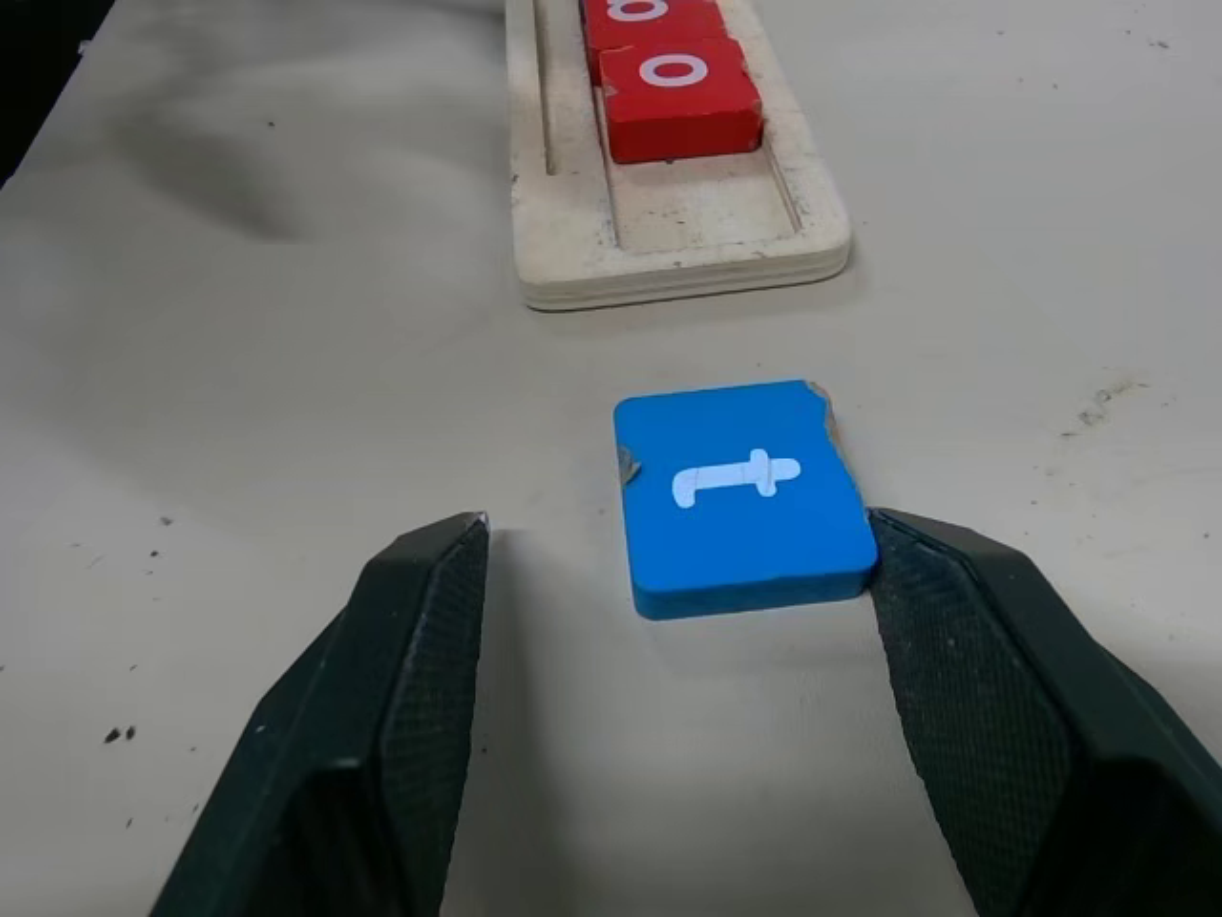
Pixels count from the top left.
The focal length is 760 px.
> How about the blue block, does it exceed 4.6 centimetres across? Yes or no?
no
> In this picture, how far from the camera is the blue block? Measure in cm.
9.7 centimetres
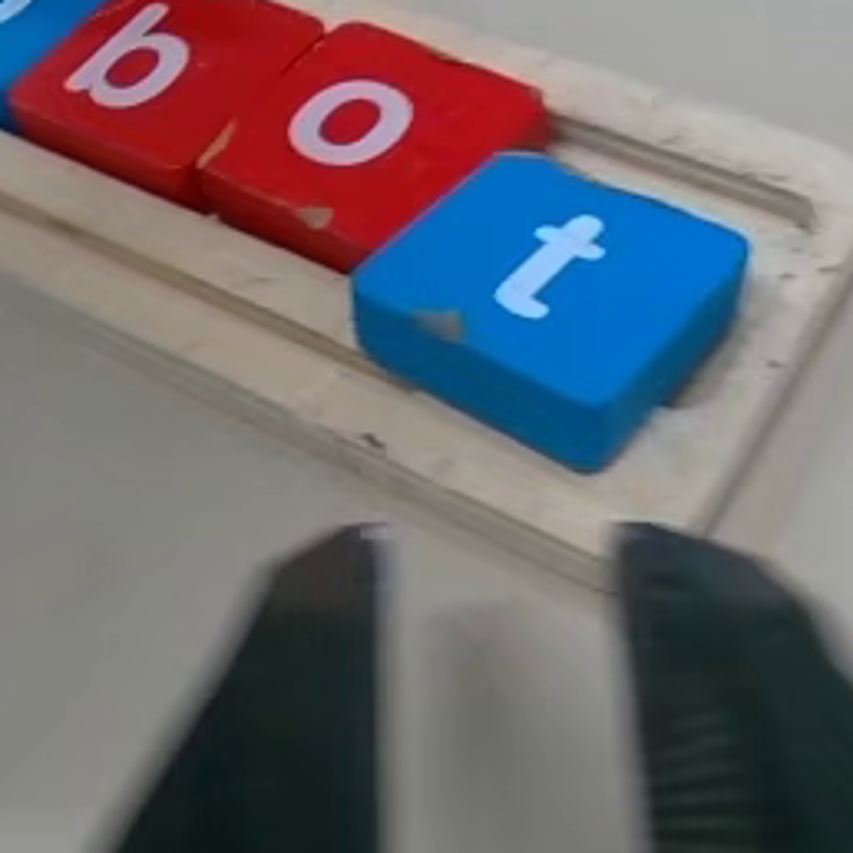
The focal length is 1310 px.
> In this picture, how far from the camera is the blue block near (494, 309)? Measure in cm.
12.6 centimetres
